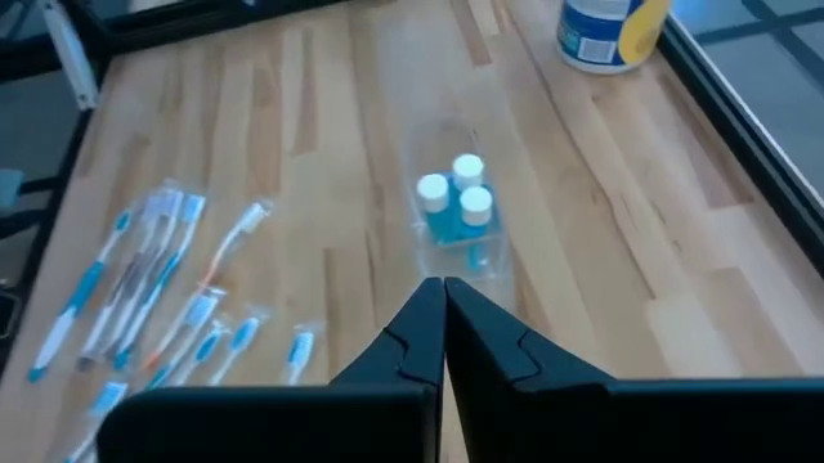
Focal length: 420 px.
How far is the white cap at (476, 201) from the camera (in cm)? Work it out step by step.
True size ≈ 2.9 cm
Opposite edges: (476, 187), (476, 225)
Apparent size = 225 - 187 = 38 px
Distance = focal length × true size / apparent size = 420 × 2.9 / 38 = 32.1 cm
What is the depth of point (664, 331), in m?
0.333
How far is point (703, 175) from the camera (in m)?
0.392
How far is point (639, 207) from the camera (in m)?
0.386
